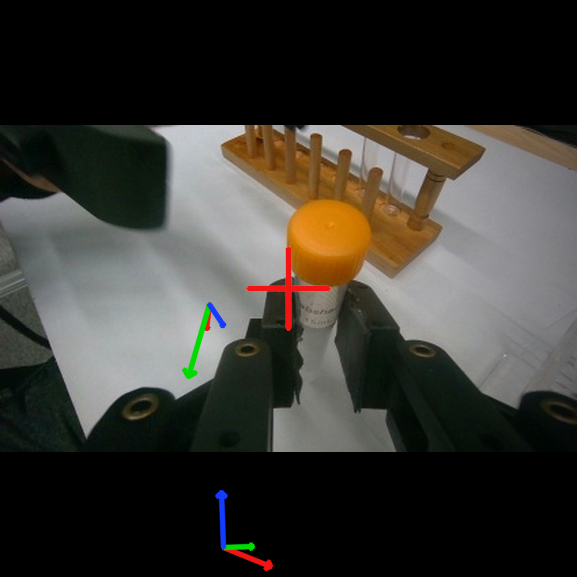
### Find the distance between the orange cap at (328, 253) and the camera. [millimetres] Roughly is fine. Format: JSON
{"estimate_mm": 56}

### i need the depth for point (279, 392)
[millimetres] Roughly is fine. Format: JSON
{"estimate_mm": 79}

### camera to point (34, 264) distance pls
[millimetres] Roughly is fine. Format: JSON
{"estimate_mm": 252}

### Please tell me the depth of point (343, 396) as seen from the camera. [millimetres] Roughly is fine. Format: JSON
{"estimate_mm": 186}

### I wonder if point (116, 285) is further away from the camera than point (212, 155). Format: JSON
{"estimate": false}

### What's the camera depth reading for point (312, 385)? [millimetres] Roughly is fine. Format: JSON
{"estimate_mm": 191}

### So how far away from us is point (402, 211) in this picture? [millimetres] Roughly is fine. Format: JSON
{"estimate_mm": 264}

